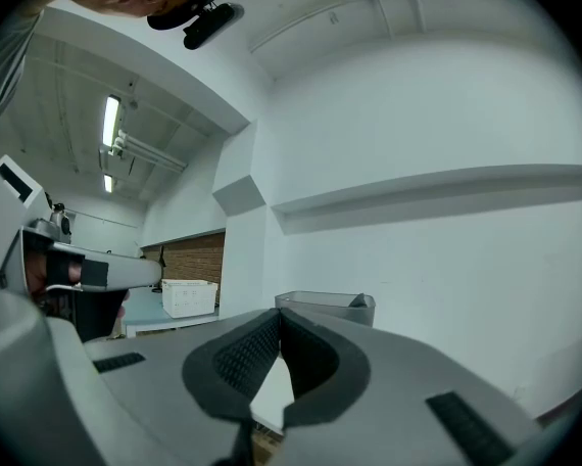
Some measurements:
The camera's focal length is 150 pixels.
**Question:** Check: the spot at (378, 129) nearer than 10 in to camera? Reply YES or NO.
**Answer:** NO.

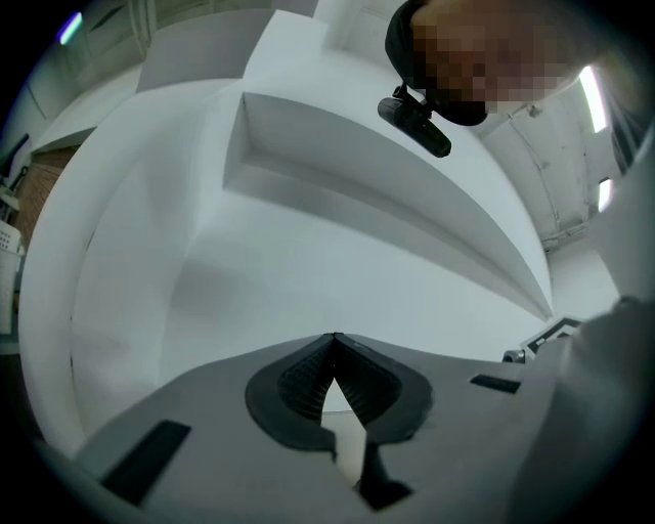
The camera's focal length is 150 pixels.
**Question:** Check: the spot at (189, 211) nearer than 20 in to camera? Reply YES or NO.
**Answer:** YES.

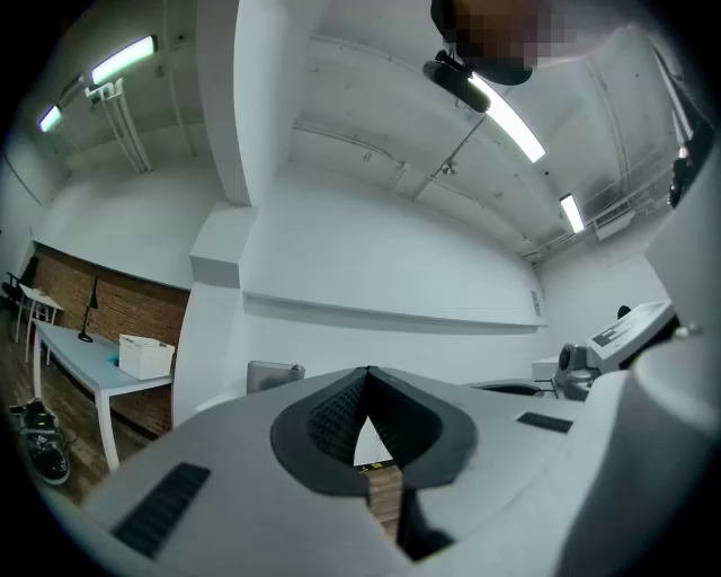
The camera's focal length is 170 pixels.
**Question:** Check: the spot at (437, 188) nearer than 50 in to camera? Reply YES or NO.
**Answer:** NO.

